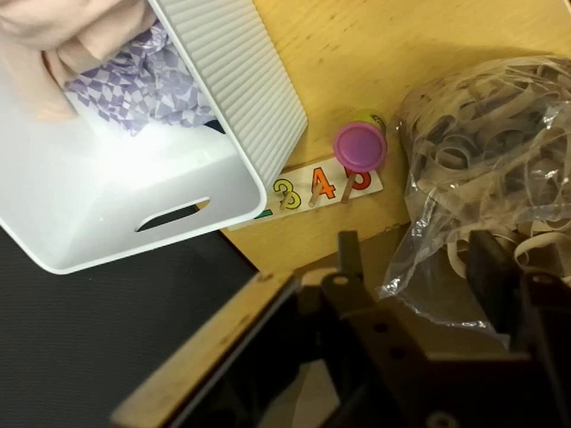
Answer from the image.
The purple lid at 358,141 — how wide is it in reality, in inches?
2.0 inches.

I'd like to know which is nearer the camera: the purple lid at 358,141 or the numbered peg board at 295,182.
The purple lid.

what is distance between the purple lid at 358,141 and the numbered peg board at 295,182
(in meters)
0.120 meters.

